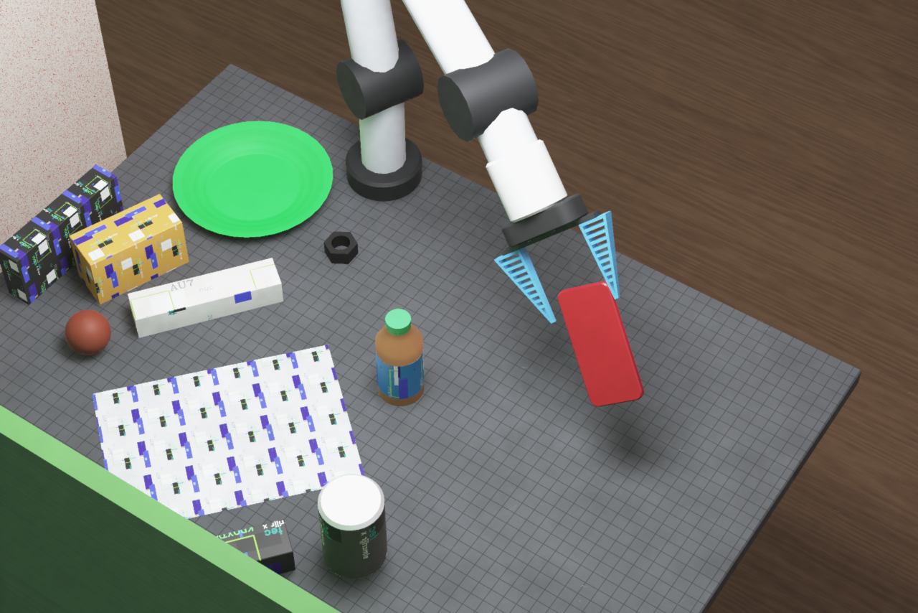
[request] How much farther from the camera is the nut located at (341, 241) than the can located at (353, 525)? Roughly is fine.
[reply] Approximately 0.4 m.
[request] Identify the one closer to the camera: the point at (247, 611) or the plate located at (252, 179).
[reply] The point at (247, 611).
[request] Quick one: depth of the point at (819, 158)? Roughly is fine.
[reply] Approximately 3.4 m.
